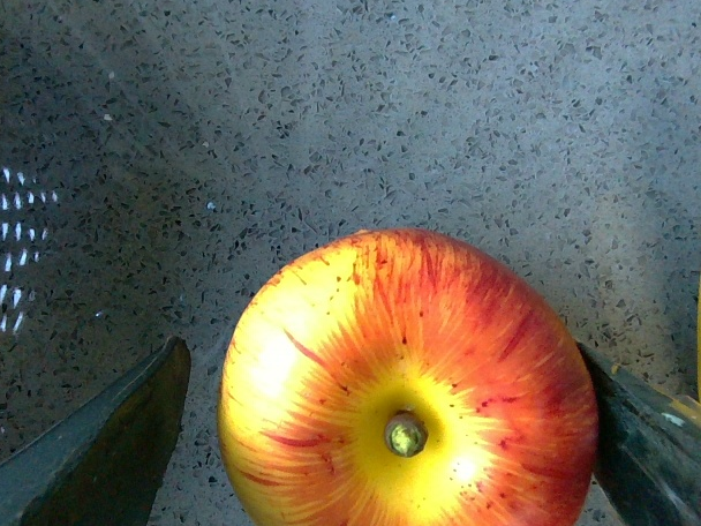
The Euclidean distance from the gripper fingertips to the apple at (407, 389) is 0.028 m.
